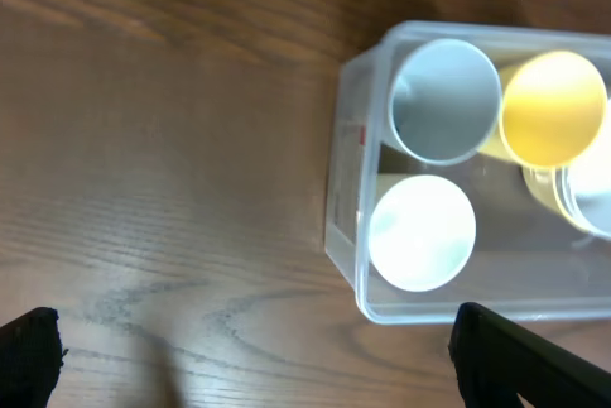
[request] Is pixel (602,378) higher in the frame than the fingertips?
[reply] no
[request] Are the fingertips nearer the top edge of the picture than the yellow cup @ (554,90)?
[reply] no
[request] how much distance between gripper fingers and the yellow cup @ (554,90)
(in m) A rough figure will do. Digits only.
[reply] 0.30
